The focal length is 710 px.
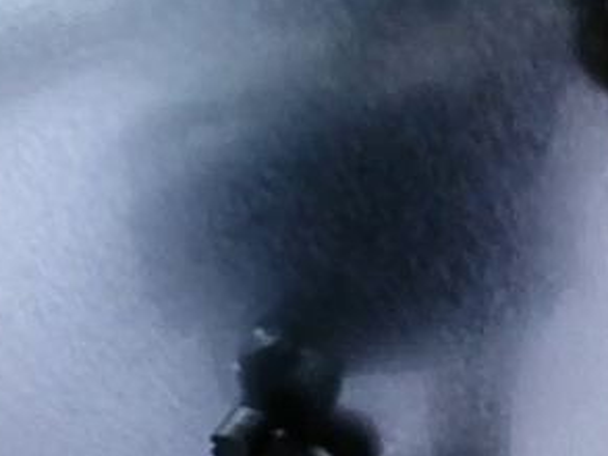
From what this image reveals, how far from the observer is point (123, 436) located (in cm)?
7.4

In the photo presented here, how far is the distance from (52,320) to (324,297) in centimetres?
2.7

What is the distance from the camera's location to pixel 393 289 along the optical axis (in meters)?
0.062

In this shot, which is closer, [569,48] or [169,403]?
[569,48]

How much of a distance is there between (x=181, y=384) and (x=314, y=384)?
1.4cm

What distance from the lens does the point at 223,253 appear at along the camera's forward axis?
0.061m

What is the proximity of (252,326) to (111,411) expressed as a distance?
0.067 feet

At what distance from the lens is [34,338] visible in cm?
6.8

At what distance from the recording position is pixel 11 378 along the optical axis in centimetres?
7.1

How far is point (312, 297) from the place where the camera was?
0.063 metres

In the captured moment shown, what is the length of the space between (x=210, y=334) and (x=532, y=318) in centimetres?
3.0

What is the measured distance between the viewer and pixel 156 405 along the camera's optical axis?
0.071 m

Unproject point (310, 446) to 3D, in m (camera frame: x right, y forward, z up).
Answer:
(0.000, 0.071, -0.023)

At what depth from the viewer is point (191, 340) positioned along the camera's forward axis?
6.7cm

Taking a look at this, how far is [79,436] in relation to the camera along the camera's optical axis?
0.075 metres

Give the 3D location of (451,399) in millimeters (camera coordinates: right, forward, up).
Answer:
(15, 69, -17)

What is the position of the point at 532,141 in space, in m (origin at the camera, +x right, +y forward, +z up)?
(0.018, 0.054, 0.007)
